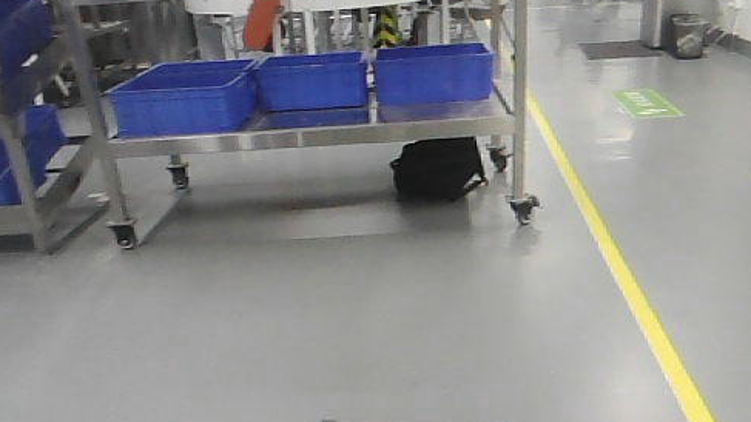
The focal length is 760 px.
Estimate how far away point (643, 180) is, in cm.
303.7
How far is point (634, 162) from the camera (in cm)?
325.7
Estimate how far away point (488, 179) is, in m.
3.175
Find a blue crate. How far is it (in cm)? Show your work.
Location: (451, 73)
Edge pixels: (376, 77), (493, 70)
Apparent size = sqrt((493 - 376)**2 + (77 - 70)**2) = 117 px
Actual size ~ 43.1 cm
Distance = focal length * actual size / apparent size = 760 * 43.1 / 117 = 280.0 cm
